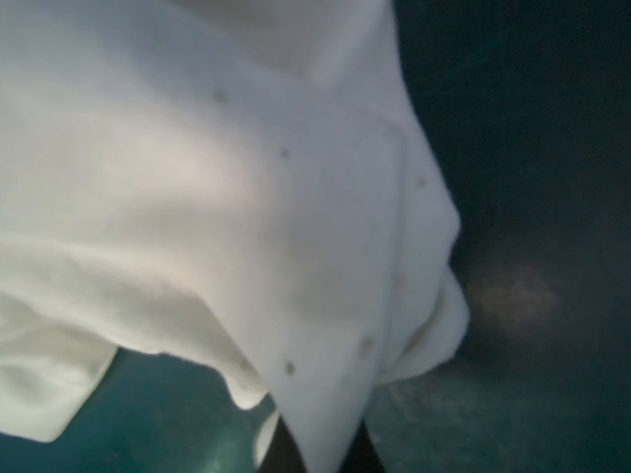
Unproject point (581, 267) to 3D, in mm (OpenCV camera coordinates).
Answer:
(72, 8, 75)

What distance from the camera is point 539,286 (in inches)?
3.10

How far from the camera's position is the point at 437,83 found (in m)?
0.070

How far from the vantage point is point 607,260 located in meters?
0.073

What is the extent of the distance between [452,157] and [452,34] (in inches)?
1.13

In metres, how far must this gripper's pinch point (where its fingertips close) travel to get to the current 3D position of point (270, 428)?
0.053

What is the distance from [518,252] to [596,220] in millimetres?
18

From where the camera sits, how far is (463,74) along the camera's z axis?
6.8 cm

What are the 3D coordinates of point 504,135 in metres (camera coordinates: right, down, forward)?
(0.049, -0.025, 0.070)

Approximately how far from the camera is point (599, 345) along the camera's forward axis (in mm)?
80

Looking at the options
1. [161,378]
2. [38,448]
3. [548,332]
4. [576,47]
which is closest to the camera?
[576,47]

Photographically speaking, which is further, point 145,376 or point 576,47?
point 145,376

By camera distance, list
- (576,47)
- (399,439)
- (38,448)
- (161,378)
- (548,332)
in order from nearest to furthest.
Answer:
(576,47) < (548,332) < (399,439) < (161,378) < (38,448)

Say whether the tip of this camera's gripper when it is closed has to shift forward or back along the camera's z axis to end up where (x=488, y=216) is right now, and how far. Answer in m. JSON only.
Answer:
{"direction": "back", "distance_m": 0.020}

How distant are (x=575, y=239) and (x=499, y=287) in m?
0.021

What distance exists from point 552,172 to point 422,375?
0.235 feet

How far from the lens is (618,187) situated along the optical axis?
0.067 metres

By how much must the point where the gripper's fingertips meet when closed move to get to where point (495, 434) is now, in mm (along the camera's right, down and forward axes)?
(66, 18, 0)

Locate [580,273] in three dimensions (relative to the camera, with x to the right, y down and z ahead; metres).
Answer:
(0.072, 0.009, 0.075)

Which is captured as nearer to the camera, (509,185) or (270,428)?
(509,185)

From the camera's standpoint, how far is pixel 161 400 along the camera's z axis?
148 mm

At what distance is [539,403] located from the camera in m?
0.090

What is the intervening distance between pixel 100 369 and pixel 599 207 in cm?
22.5

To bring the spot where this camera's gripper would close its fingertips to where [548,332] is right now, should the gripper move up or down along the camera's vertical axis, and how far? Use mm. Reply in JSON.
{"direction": "up", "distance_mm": 19}

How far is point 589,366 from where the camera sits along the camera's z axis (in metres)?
0.082

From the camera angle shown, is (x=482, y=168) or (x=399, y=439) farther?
(x=399, y=439)

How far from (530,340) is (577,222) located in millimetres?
35
